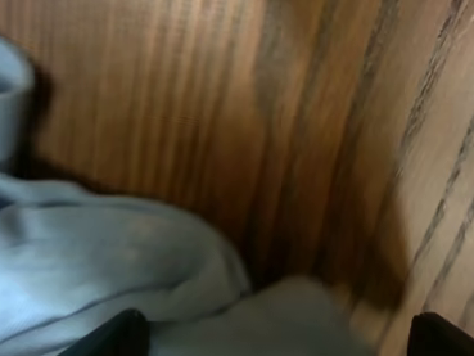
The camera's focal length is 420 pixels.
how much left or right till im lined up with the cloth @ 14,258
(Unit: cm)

Left 5.8 cm

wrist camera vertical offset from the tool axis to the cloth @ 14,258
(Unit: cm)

Up 1.7 cm

